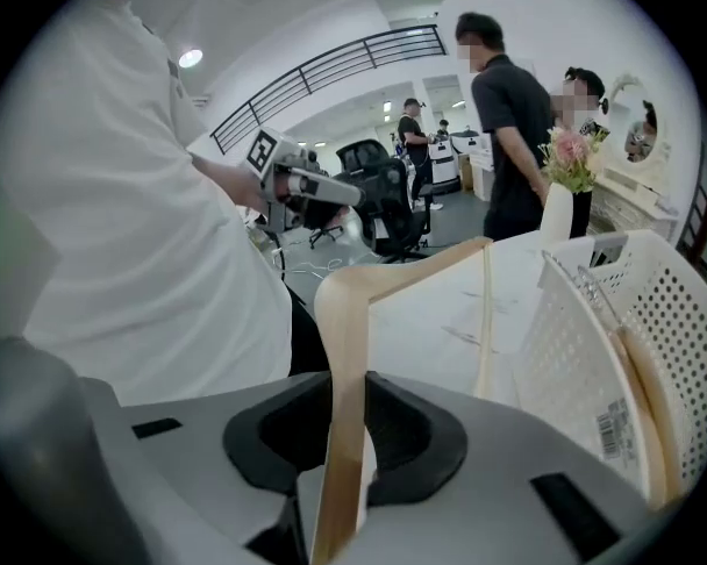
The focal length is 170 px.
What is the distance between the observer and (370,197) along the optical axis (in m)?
1.115

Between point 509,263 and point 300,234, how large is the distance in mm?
3748

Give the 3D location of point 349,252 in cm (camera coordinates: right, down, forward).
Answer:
(-5.4, -40.0, 234.6)

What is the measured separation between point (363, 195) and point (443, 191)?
3.460 meters

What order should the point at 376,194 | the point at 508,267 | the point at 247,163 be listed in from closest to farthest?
the point at 247,163
the point at 508,267
the point at 376,194

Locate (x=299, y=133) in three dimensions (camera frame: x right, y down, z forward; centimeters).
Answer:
(-128.3, -363.6, 341.8)

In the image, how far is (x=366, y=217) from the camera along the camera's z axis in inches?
50.06

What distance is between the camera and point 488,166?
163.3cm

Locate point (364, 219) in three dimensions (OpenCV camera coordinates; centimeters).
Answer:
(8.6, -48.4, 130.0)

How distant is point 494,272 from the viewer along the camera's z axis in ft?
1.247

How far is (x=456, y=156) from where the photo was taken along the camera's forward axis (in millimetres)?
2561

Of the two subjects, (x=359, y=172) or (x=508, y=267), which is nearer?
(x=508, y=267)

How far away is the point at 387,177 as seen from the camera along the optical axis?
957 millimetres

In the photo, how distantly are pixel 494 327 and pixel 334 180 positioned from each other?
0.377 m

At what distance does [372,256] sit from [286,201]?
1884mm

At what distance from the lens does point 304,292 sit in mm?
2030

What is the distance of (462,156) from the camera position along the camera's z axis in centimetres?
240.8

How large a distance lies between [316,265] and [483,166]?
2.605 m

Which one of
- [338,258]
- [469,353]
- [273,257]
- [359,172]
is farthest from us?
[273,257]

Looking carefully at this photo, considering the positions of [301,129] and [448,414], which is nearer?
[448,414]

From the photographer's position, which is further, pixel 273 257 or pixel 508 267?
pixel 273 257

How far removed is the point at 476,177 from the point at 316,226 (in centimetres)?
310.4

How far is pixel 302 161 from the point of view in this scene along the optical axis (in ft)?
0.762
